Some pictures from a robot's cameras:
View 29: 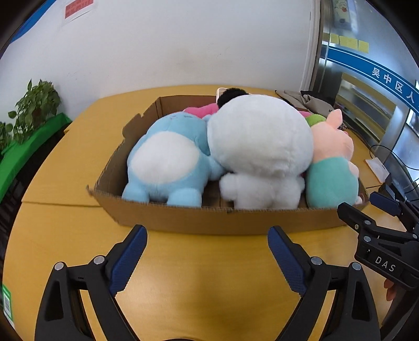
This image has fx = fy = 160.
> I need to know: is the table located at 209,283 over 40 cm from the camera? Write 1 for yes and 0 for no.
0
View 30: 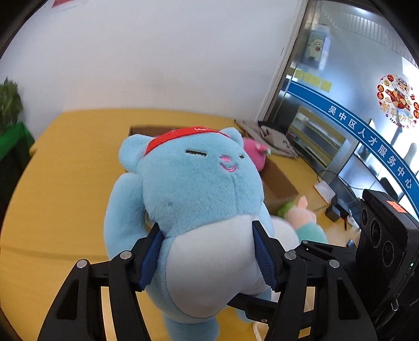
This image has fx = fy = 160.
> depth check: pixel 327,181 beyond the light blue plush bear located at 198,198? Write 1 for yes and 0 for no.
1
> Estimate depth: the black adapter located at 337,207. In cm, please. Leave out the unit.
55.1
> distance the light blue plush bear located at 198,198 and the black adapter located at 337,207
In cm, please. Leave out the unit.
75.9
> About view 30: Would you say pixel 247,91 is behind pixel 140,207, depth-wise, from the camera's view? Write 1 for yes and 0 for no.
1
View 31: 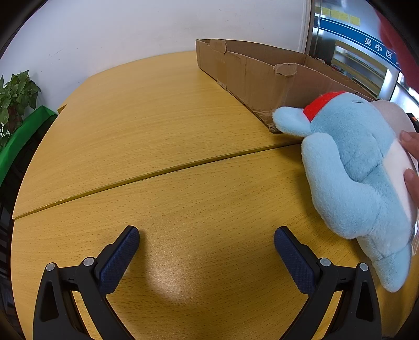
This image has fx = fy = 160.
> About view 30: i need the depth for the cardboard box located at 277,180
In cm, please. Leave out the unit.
50.0
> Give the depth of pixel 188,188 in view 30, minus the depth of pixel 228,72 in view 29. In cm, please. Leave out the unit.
-64.0
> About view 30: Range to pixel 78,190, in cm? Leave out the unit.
30.6
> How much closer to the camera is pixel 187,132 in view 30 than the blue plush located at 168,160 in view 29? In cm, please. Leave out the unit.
6.6
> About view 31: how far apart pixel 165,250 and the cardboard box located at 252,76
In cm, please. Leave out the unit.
20.1
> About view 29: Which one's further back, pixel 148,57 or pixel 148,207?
pixel 148,57
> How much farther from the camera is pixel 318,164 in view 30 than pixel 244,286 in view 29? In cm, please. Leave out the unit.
64.8
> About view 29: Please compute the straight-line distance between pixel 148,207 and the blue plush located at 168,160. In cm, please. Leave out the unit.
6.7
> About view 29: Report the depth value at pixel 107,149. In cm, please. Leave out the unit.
36.8
